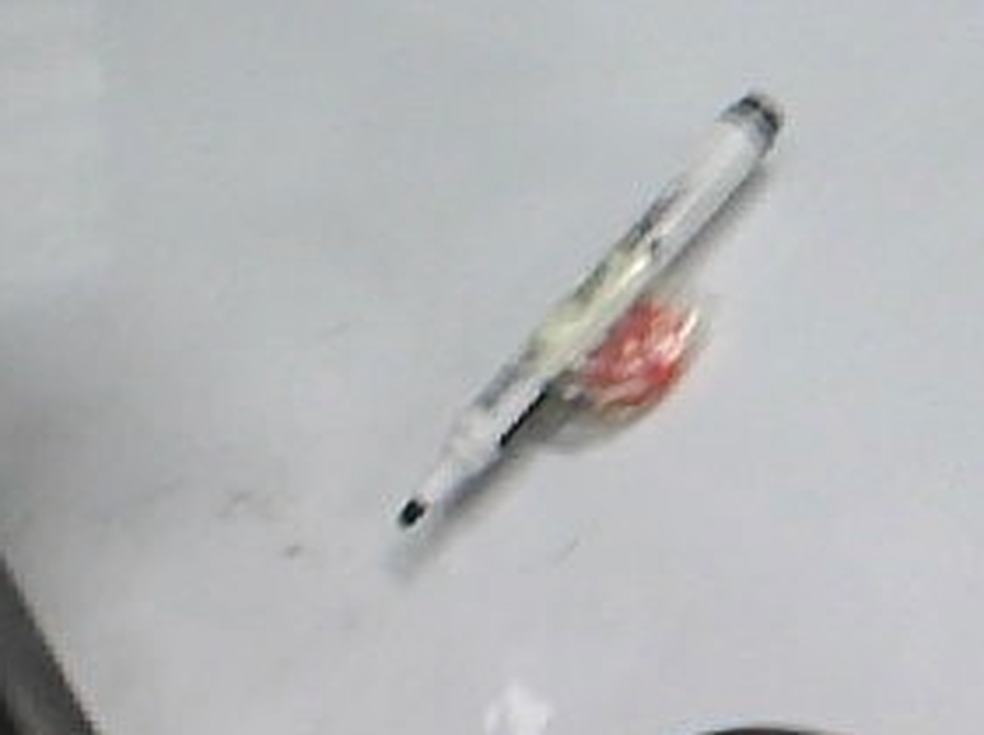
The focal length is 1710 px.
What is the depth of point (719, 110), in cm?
45.5
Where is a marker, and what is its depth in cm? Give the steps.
Position in the image: (740, 141)
Edge pixels: (403, 526), (769, 106)
Size in the image = √((769 - 403)² + (526 - 106)²) = 557 px
Physical size ≈ 14.1 cm
Depth = focal length × physical size / size in the image = 1710 × 14.1 / 557 = 43.3 cm
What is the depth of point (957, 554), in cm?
36.7
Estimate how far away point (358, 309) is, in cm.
49.7
